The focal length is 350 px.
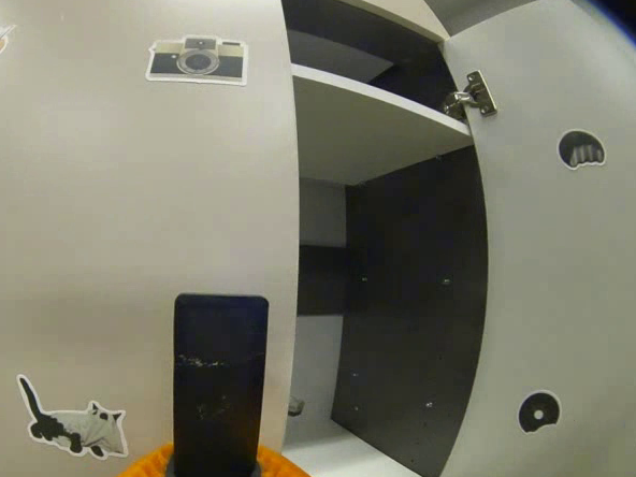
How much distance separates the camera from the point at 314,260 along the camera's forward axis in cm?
54.0

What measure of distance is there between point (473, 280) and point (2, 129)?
1.389 ft

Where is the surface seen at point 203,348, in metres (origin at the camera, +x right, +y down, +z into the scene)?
(-0.038, 0.043, 0.108)

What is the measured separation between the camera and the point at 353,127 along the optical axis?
0.353m

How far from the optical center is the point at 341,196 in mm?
580

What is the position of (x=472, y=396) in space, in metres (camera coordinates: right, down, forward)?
(0.178, 0.174, 0.305)

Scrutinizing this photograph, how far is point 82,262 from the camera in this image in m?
0.133

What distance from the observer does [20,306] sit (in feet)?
0.381

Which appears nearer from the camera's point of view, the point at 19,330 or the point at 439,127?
the point at 19,330

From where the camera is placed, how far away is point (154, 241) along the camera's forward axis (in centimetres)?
14.9

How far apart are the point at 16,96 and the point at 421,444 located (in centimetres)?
53.9

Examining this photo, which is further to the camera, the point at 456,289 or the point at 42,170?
the point at 456,289

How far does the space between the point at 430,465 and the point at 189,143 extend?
447mm

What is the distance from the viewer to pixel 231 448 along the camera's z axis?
0.344ft

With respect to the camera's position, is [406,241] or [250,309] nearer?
[250,309]

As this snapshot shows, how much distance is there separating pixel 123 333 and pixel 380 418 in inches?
16.41

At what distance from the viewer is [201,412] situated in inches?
4.09

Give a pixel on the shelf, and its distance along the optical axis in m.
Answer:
(374, 124), 0.343 m
